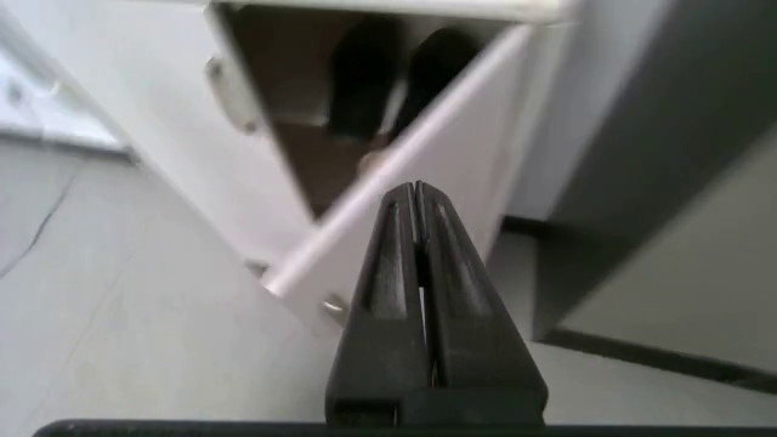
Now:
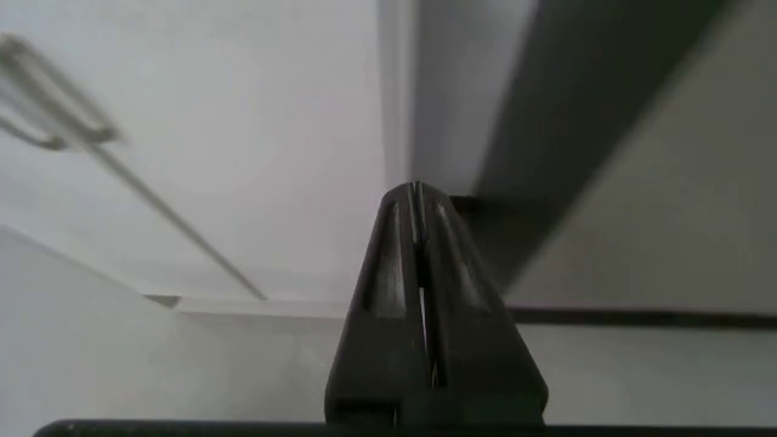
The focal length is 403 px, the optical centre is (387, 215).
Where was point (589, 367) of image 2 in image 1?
[654, 408]
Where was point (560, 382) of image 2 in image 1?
[619, 417]
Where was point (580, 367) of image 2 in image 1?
[644, 406]
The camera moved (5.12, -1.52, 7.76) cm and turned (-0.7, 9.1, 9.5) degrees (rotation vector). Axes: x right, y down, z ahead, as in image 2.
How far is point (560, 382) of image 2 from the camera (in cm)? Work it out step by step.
In image 1: (619, 417)
Lens distortion: small
Corrected for the turn = (619, 417) rotated by (0.7, -9.1, -9.5) degrees = (566, 363)
Shift in y = 363 − 382 = -19 px
Pixels from centre = 363 − 215 = 148 px
Depth = (focal length × move down − pixels from centre × move ahead) / shift = (403 × (-1.52) − 148 × 7.76) / (-19) = (-612.56 − 1148.48) / (-19) = -1761.04 / (-19) = 92.7 cm
